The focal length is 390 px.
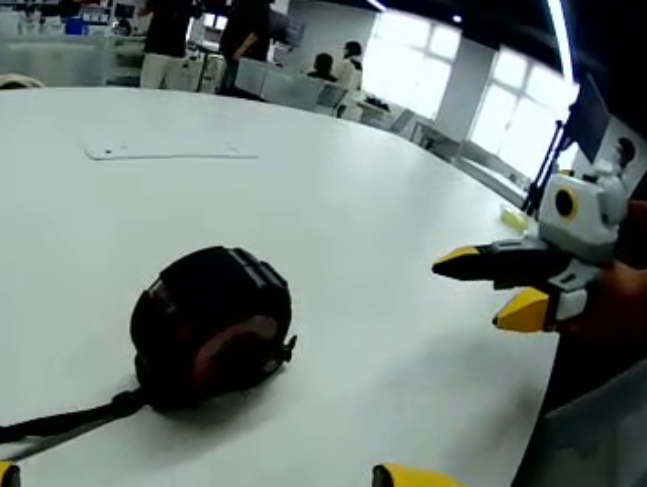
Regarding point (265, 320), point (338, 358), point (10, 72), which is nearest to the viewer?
point (265, 320)

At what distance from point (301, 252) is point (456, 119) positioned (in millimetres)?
5795

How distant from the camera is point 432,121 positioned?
567.0 centimetres

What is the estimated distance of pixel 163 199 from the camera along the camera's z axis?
400 millimetres

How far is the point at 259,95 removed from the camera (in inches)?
74.00

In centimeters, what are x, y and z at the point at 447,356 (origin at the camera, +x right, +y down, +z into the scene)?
(12.5, 10.3, 35.1)

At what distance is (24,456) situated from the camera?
119mm

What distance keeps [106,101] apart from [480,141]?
552.9 cm

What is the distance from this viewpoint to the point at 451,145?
17.595 ft

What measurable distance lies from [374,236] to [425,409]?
0.983 ft

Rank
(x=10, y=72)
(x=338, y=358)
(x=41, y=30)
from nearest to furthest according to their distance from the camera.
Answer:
(x=338, y=358) → (x=10, y=72) → (x=41, y=30)

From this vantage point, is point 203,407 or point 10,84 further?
point 10,84

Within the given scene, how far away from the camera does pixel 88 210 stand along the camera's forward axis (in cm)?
32.7

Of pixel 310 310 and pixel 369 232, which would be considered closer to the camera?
pixel 310 310

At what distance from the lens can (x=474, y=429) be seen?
0.903 ft

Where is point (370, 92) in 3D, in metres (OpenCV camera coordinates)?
(0.919, -2.539, 6.169)

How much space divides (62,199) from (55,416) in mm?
264

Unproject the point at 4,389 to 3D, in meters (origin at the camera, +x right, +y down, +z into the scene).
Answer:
(-0.167, 0.076, 0.142)

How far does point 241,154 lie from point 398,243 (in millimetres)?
310

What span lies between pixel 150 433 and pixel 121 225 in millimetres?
222

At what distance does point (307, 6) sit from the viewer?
666.2 cm

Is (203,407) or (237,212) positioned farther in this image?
(237,212)

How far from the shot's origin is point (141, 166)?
46.6cm
